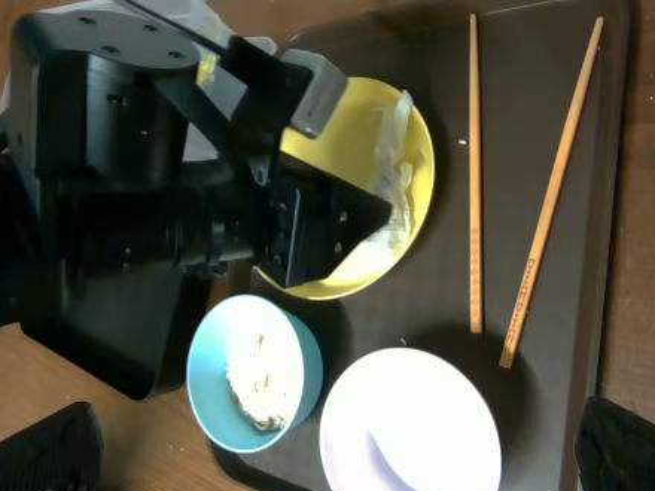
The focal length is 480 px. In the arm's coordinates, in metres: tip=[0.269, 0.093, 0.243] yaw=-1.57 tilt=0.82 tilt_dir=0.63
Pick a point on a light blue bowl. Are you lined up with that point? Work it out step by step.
Light blue bowl: at (232, 432)
Spot straight below the gripper: (542, 391)
Offset right in the image ≈ -0.235 m
Offset up in the image ≈ -0.040 m
Image right, in the arm's axes = (cos(yaw), sin(yaw)) = (cos(-1.57), sin(-1.57)) = (0.001, -1.000)
Image up, in the arm's axes = (-sin(yaw), cos(yaw)) = (1.000, 0.001)
Move = offset right × image right + offset up × image up = -0.235 × (0.001, -1.000) + (-0.040) × (1.000, 0.001) = (-0.040, 0.235) m
Goal = tip + move = (0.269, 0.093) + (-0.040, 0.235) = (0.229, 0.328) m
Length of the move = √((-0.040)² + 0.235²) = 0.238 m
Lined up (within 0.02 m)? 0.238 ≥ 0.02, so no
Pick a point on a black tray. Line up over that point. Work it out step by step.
Black tray: at (401, 46)
Spot straight below the gripper: (542, 391)
Offset right in the image ≈ -0.087 m
Offset up in the image ≈ 0.271 m
Image right, in the arm's axes = (cos(yaw), sin(yaw)) = (cos(-1.57), sin(-1.57)) = (0.001, -1.000)
Image up, in the arm's axes = (-sin(yaw), cos(yaw)) = (1.000, 0.001)
Move = offset right × image right + offset up × image up = -0.087 × (0.001, -1.000) + 0.271 × (1.000, 0.001) = (0.271, 0.087) m
Goal = tip + move = (0.269, 0.093) + (0.271, 0.087) = (0.540, 0.180) m
Length of the move = √(0.271² + 0.087²) = 0.285 m
Lined up to begin with (within 0.02 m)? 0.285 ≥ 0.02, so no
